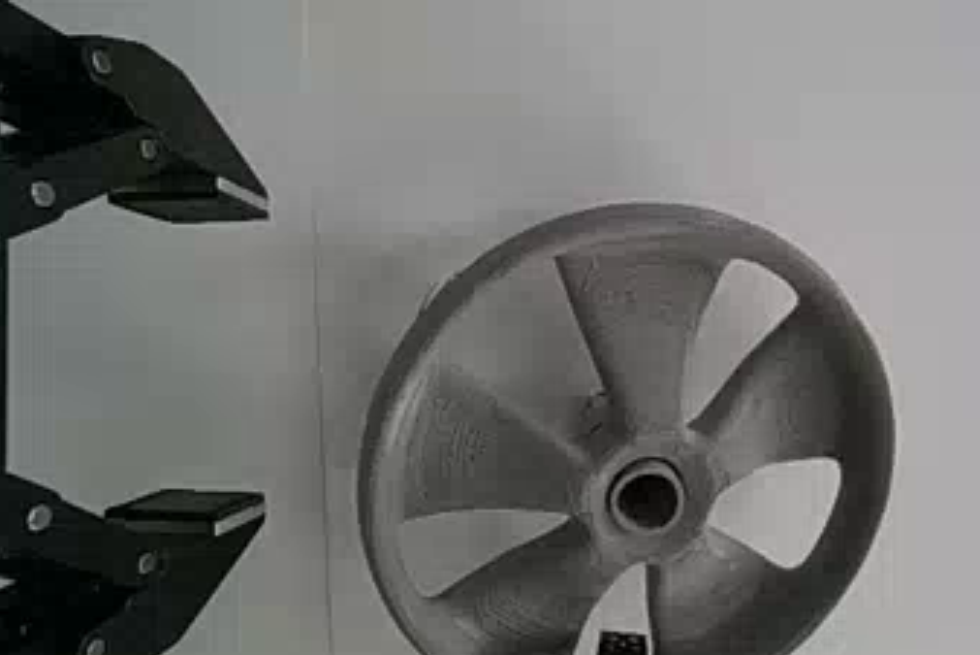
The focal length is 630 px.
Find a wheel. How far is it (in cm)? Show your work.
Position in the image: (458, 455)
Opposite edges: (361, 454), (890, 446)
Size in the image = sqrt((890 - 361)**2 + (454 - 446)**2) = 529 px
Actual size ~ 26.3 cm
Depth = focal length * actual size / size in the image = 630 * 26.3 / 529 = 31.3 cm
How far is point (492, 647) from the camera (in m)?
0.345
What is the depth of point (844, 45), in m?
0.380
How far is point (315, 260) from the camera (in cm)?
40.0
